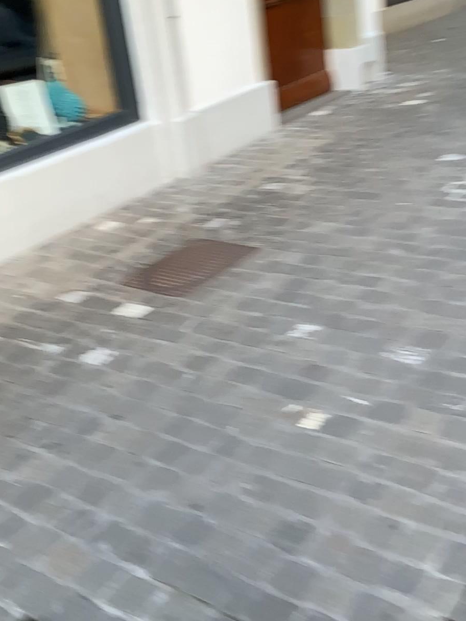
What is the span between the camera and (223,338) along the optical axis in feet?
9.27

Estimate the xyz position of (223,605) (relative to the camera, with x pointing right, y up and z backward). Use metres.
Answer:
(-0.02, -0.60, -1.76)

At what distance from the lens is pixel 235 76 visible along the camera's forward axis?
4.85 metres

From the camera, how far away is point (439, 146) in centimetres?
449

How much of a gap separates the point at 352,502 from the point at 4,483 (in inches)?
35.7

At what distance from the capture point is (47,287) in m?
3.38

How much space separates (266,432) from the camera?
7.56 feet

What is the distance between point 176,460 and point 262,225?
1.74 m

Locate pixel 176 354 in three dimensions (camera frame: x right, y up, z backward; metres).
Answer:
(-0.19, -0.14, -2.77)

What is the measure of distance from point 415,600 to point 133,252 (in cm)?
224

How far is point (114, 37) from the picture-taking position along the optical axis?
4238 millimetres

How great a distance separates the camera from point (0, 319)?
3.14m

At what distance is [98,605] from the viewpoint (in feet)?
5.86

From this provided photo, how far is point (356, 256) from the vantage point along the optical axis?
330 centimetres

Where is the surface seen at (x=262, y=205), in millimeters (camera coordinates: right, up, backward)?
(143, 505, -3993)

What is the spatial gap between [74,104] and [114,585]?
3223mm

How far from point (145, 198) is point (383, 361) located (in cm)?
212
